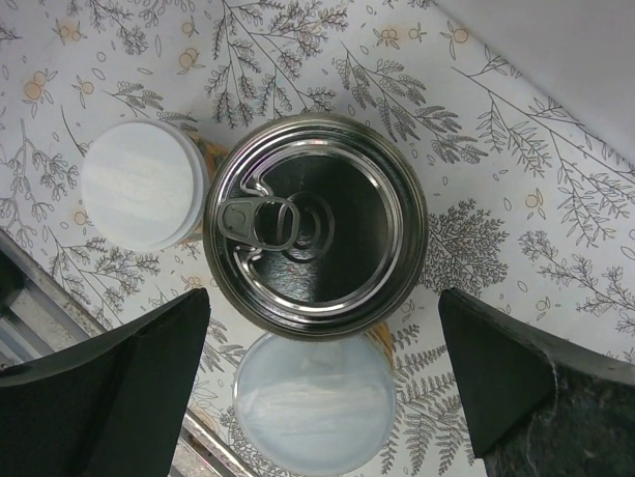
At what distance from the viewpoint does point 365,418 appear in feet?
0.581

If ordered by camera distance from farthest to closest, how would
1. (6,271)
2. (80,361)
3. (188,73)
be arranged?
(6,271) → (188,73) → (80,361)

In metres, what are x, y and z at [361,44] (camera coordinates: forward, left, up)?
(0.249, -0.027, 0.119)

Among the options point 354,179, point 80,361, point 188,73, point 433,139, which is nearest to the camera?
point 80,361

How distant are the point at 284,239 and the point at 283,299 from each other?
2.3cm

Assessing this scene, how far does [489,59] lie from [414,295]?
0.149m

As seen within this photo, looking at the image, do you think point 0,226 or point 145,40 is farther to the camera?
point 0,226

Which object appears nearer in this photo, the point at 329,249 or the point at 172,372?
the point at 172,372

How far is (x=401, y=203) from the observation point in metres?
0.147

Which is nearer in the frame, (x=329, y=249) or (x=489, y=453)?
(x=489, y=453)

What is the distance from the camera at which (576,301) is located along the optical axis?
9.49 inches

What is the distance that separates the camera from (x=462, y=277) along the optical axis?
25.1cm

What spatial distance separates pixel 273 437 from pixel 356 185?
12.2 centimetres

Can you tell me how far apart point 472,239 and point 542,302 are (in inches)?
2.27

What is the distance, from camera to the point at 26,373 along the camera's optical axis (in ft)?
0.245

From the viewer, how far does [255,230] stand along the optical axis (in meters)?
0.158

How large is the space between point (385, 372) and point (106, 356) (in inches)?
4.86

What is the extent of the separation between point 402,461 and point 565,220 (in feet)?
0.615

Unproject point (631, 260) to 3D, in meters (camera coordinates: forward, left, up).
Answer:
(0.234, -0.187, -0.013)

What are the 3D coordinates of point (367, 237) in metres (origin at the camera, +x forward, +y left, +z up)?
(0.152, -0.019, 0.000)

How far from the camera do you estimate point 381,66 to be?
24.8 cm

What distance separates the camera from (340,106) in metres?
0.254

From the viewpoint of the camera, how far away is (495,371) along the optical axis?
0.101 m
